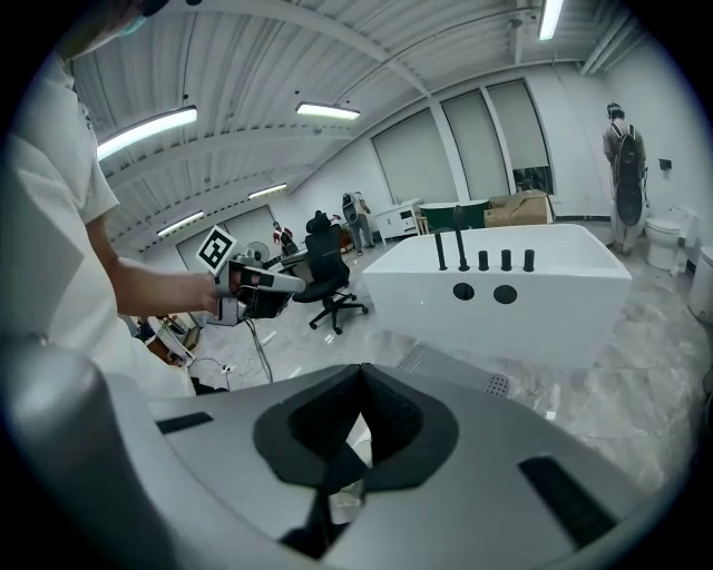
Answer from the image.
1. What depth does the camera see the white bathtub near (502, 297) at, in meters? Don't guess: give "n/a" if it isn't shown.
Approximately 0.63 m.
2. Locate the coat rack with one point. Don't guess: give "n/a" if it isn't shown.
n/a
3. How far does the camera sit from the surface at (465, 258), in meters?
Around 0.71 m.
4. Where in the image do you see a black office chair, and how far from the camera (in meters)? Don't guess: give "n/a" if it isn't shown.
(329, 283), 1.52 m
